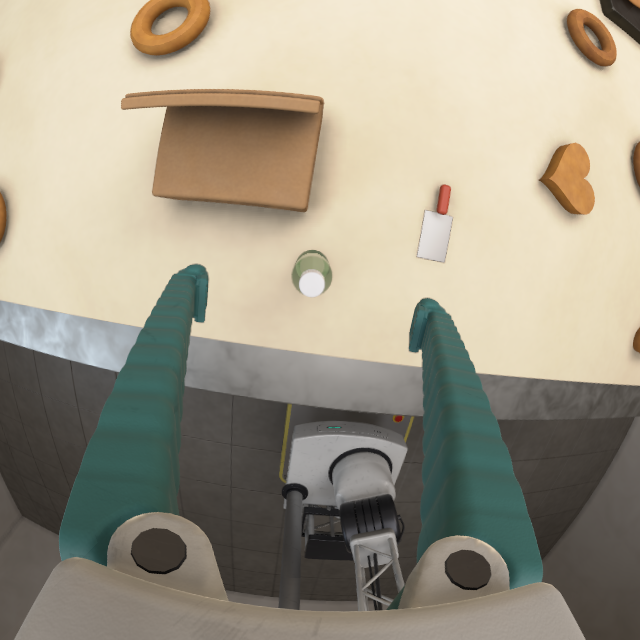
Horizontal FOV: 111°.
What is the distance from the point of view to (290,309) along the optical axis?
21.03 inches

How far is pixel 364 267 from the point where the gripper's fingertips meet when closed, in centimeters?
23.9

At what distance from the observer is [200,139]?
37.3 cm

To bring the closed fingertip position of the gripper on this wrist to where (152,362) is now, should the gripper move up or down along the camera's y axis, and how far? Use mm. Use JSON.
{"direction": "down", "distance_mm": 30}

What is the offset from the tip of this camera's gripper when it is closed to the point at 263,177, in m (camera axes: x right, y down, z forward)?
(-0.064, -0.169, 0.089)

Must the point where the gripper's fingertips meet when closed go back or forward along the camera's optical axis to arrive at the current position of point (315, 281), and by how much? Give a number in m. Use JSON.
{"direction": "forward", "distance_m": 0.047}

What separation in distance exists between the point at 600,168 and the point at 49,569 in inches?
161.49

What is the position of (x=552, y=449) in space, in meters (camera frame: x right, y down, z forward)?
(1.577, 0.879, 1.723)

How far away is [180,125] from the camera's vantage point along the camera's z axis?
36.6 centimetres

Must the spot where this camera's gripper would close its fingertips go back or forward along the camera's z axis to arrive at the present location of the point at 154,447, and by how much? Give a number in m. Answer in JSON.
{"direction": "back", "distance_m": 0.234}

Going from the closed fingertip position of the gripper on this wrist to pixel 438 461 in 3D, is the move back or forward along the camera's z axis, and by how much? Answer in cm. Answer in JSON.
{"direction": "back", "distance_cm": 20.8}

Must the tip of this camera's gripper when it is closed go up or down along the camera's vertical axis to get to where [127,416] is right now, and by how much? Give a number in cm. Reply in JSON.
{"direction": "down", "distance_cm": 4.1}

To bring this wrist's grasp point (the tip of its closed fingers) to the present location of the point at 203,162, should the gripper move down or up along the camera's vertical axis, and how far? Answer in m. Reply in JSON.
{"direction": "up", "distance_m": 0.194}

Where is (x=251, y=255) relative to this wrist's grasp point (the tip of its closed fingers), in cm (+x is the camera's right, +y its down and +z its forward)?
(-10.0, -8.8, 20.5)

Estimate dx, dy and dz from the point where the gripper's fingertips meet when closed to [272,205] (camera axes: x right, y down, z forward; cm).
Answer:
(-5.3, -13.4, 10.3)

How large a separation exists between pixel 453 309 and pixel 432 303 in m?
0.288

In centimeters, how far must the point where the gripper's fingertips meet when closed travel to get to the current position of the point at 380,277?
25.0

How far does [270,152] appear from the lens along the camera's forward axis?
1.255 feet

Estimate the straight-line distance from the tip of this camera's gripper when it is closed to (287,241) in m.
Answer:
0.232

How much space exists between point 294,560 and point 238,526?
1.400 meters
